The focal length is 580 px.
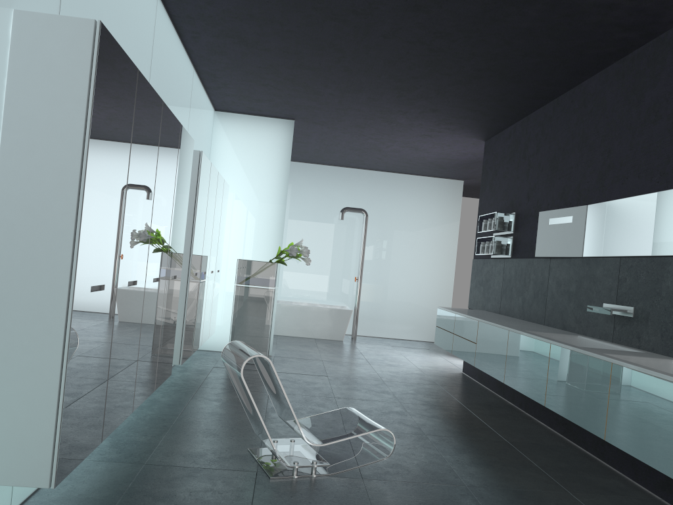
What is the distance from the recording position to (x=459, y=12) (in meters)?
4.98

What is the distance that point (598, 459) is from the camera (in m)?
5.35

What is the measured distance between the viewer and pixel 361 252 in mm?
12478

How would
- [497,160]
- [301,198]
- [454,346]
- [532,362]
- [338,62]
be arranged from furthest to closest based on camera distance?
[301,198] → [497,160] → [454,346] → [338,62] → [532,362]

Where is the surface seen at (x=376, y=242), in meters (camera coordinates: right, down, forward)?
(0.91, -0.52, 13.26)

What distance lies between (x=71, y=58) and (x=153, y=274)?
6.27ft

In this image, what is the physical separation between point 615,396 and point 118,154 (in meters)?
3.47

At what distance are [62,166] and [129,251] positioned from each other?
3.19ft

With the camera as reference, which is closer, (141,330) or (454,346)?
(141,330)

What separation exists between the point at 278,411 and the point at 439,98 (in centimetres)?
468

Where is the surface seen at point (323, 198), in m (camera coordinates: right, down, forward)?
(-0.29, -1.50, 13.15)

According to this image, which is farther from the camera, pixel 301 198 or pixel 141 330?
pixel 301 198

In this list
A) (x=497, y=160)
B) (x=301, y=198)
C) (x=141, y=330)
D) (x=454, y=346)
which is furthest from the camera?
(x=301, y=198)

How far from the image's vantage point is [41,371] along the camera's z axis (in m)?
2.73

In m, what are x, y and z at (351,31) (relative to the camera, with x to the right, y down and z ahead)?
(0.14, -2.24, 5.61)

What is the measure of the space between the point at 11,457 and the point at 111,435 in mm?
2031

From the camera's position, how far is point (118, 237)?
3.36 m

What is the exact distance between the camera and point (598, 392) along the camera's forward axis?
410cm

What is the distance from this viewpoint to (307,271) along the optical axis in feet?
43.1

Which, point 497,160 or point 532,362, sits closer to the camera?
point 532,362

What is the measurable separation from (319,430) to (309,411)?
61.5 inches

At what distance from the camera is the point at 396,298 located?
13.3 m

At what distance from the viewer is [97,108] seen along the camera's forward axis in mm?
2812
